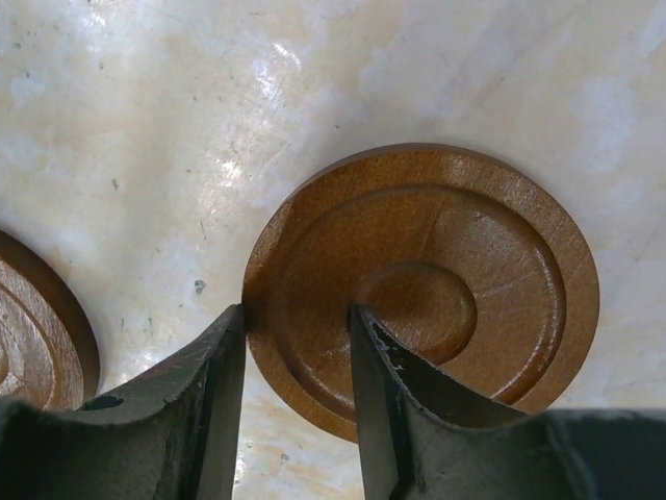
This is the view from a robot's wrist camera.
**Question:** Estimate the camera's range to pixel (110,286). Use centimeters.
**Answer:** 16.1

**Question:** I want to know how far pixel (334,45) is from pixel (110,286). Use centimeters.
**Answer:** 11.4

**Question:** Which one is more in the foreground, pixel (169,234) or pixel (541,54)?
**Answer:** pixel (541,54)

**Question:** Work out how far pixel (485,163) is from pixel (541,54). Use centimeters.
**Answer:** 3.1

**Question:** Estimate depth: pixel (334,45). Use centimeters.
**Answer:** 12.4

